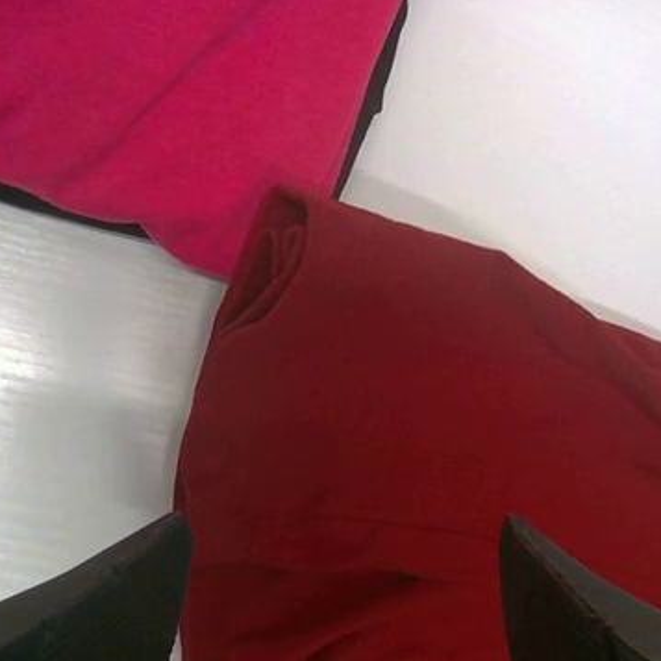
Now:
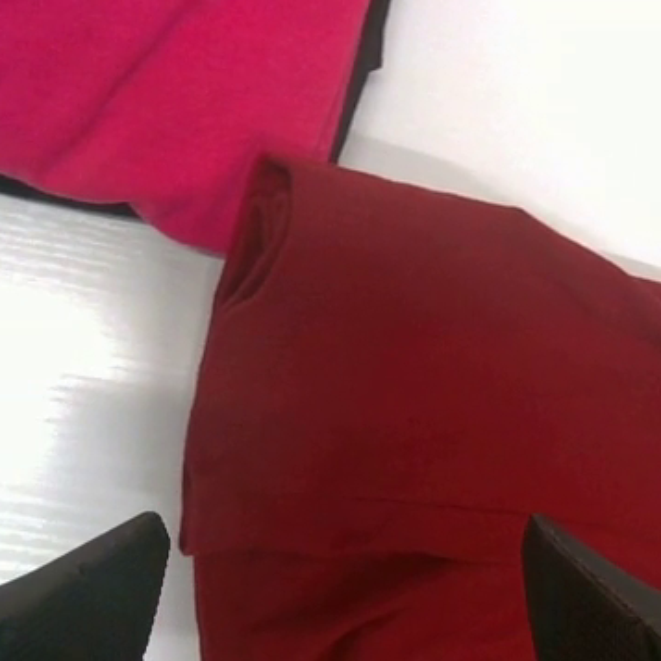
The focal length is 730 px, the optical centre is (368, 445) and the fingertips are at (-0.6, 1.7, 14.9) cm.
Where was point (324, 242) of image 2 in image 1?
[330, 274]
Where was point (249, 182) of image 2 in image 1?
[258, 212]
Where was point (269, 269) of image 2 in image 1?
[278, 296]
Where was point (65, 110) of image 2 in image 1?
[88, 132]
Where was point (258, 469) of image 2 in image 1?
[248, 485]
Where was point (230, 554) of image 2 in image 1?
[219, 567]
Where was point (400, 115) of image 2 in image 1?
[398, 157]
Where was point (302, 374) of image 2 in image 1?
[295, 396]
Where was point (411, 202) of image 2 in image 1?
[410, 240]
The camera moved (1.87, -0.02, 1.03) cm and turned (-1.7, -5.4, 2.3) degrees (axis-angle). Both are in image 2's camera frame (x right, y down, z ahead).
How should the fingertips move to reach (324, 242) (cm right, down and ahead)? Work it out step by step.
Match in image 1: (330, 274)
Lens distortion: small
Corrected for the turn = (330, 274) rotated by (1.7, 5.4, -2.3) degrees = (391, 251)
Disparity in x = 391 − 324 = 67 px
Pixels from centre = 391 − 368 = 23 px
Depth = (focal length × move right − pixels from centre × move ahead) ÷ disparity = (730 × 1.87 − 23 × 1.03) ÷ 67 = (1365.1 − 23.69) ÷ 67 = 1341.41 ÷ 67 = 20.0 cm
Right of the camera = (x − centre x) × depth ÷ focal length = (324 − 368) × 20.0 ÷ 730 = -1.2 cm
Down from the camera = (y − centre y) × depth ÷ focal length = (242 − 445) × 20.0 ÷ 730 = -5.6 cm
From the fingertips = (right, down, depth) − fingertips = (-1.2, -5.6, 20.0) − (-0.6, 1.7, 14.9) = (-0.6, -7.3, 5.1) cm
Between the fingers? no
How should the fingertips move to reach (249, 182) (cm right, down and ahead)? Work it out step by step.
Match in image 1: (258, 212)
Lens distortion: small
Corrected for the turn = (258, 212) rotated by (1.7, 5.4, -2.3) degrees = (317, 194)
Disparity in x = 317 − 249 = 68 px
Pixels from centre = 317 − 368 = -51 px
Depth = (focal length × move right − pixels from centre × move ahead) ÷ disparity = (730 × 1.87 − (-51) × 1.03) ÷ 68 = (1365.1 − (-52.53)) ÷ 68 = 1417.63 ÷ 68 = 20.8 cm
Right of the camera = (x − centre x) × depth ÷ focal length = (249 − 368) × 20.8 ÷ 730 = -3.4 cm
Down from the camera = (y − centre y) × depth ÷ focal length = (182 − 445) × 20.8 ÷ 730 = -7.5 cm
From the fingertips = (right, down, depth) − fingertips = (-3.4, -7.5, 20.8) − (-0.6, 1.7, 14.9) = (-2.8, -9.2, 5.9) cm
Between the fingers? no
